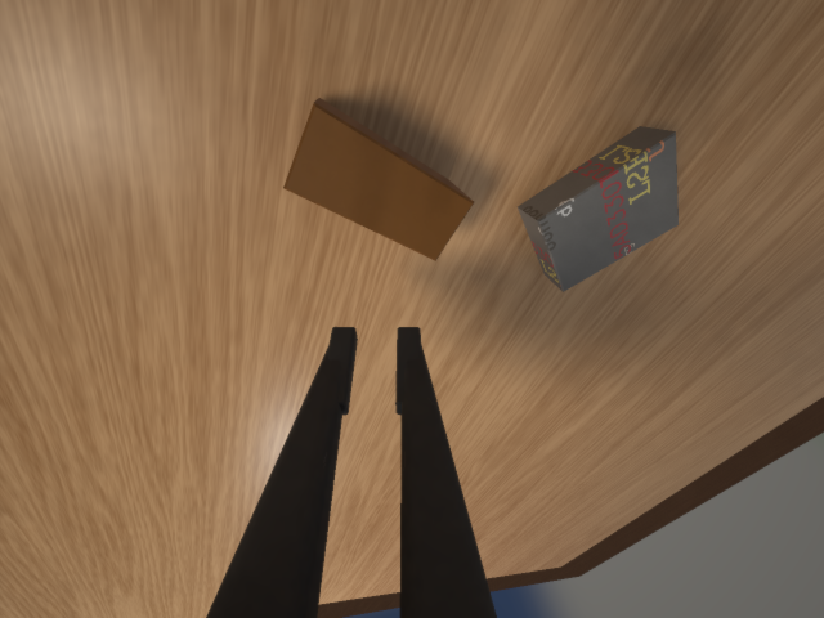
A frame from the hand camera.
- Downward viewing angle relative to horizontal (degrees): 52
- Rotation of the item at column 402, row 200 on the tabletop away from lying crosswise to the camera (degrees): 31
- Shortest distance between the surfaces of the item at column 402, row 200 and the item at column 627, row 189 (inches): 1.6
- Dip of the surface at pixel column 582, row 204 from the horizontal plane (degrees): 1
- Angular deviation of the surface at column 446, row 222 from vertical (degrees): 90
